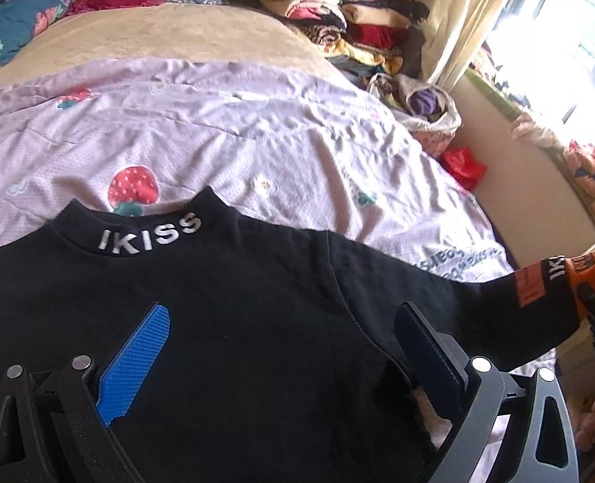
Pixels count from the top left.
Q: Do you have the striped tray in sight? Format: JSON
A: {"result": false}
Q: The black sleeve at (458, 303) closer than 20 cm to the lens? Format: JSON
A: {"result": false}
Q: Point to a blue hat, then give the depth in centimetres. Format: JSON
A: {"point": null, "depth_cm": null}
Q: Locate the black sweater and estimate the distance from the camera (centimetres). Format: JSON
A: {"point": [235, 325], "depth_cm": 19.8}
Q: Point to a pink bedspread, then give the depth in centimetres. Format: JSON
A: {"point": [212, 124], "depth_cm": 34.6}
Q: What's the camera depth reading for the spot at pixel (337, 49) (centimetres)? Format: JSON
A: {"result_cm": 119.3}
